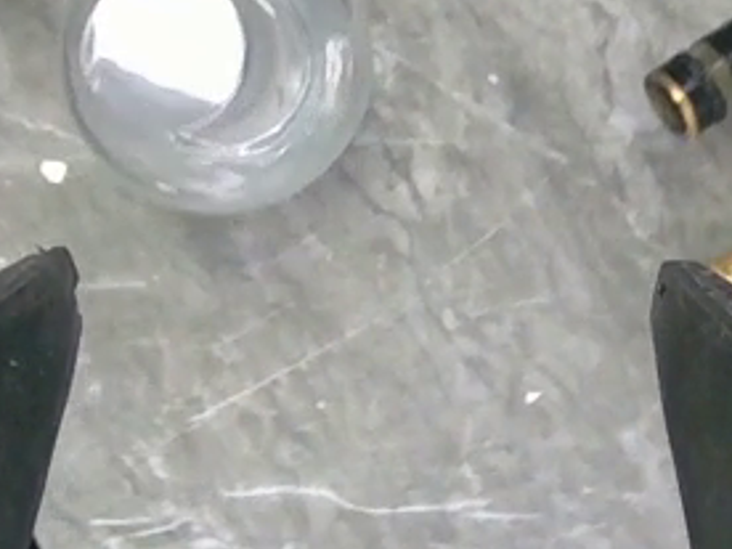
1. Check whether the distance from the camera to the point at (x=30, y=454) is below 2.9 in.
no
2. Depth reading at the point at (x=96, y=171) in inches? Reply in plain English.
I'd estimate 18.5 in.
3. Which has the larger depth value, the point at (x=3, y=316) or the point at (x=534, y=165)? Reply in plain English.
The point at (x=534, y=165), I'd say.
